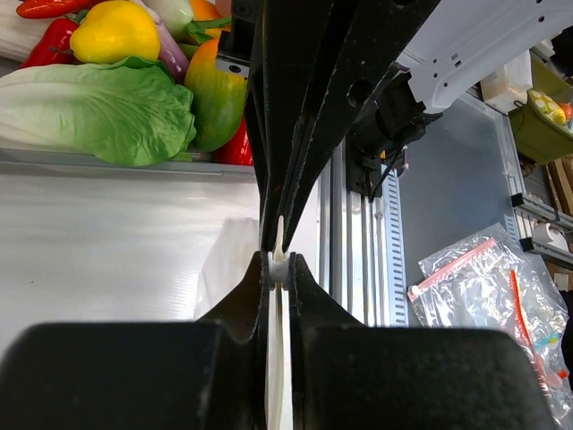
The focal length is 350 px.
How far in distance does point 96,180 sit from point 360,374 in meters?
0.41

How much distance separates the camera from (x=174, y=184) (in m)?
0.42

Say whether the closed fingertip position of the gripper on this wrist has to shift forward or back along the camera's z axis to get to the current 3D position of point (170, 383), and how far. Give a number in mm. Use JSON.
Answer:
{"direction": "back", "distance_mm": 111}

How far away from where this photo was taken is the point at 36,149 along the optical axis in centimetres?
29.3

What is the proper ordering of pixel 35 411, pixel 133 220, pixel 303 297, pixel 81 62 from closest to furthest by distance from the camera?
pixel 35 411 < pixel 303 297 < pixel 81 62 < pixel 133 220

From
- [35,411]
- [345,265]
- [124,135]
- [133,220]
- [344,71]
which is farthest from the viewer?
[345,265]

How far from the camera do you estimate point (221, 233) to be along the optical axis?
43.3 centimetres

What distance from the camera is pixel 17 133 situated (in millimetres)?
284

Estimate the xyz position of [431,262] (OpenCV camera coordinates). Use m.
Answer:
(0.250, 0.076, 0.607)

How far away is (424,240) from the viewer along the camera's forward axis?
2.041 feet

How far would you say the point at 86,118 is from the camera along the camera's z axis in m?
0.30

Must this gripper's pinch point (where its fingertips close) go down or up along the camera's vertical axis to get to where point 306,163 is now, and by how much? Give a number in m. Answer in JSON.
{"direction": "up", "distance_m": 0.041}

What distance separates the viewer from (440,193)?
27.25 inches

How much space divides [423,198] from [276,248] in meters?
0.58

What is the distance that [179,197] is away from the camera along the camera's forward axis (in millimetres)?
420

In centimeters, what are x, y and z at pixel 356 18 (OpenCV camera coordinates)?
(2.1, -6.0, 10.3)

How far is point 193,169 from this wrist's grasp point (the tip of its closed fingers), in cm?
22.6

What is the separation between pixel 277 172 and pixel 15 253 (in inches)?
12.42

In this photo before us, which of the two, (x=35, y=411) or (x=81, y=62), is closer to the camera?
(x=35, y=411)

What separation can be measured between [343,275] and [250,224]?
159mm

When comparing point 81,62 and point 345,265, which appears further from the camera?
point 345,265

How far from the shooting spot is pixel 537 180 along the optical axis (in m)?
2.42

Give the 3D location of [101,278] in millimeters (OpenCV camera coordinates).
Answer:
(-189, 61, 352)

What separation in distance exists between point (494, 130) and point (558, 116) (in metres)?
0.35

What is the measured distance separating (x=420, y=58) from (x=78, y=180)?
0.75 metres

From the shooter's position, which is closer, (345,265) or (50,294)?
(50,294)

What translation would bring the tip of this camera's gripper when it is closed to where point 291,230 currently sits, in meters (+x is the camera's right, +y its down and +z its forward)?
(0.003, -0.014, 0.004)
